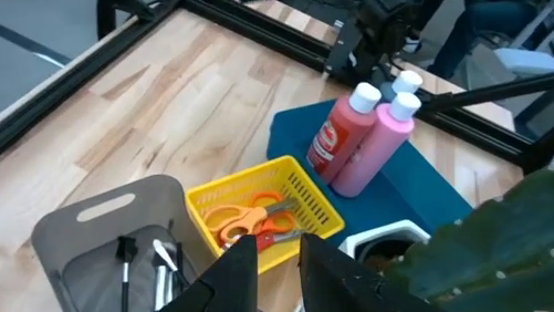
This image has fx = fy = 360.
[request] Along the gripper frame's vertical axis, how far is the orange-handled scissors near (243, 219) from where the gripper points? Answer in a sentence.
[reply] In the tool frame, the vertical correction needed to align with the orange-handled scissors near (243, 219) is 0.121m down.
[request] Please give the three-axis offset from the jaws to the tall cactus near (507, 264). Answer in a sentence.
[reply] To bring the fingertips to the tall cactus, the gripper must move 0.126m right, 0.047m down and 0.067m forward.
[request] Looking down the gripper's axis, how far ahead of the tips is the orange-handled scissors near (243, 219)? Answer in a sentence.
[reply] Along the tool axis, the orange-handled scissors near (243, 219) sit beyond the tool tip by 0.285m.
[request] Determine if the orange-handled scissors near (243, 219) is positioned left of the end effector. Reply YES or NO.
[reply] YES
